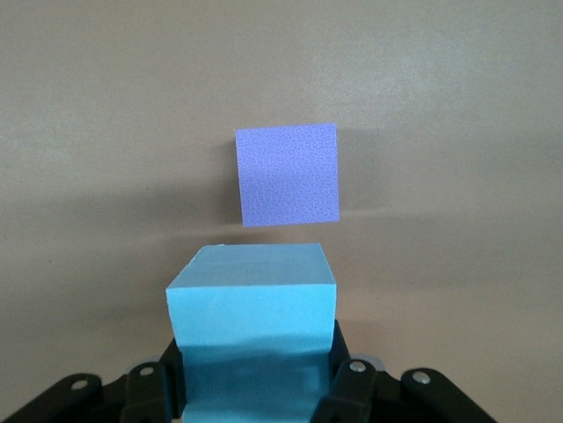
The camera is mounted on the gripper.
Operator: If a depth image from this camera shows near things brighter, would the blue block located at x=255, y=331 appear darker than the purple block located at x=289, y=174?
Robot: no
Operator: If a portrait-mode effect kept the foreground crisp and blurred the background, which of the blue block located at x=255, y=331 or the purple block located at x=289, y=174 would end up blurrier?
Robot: the purple block
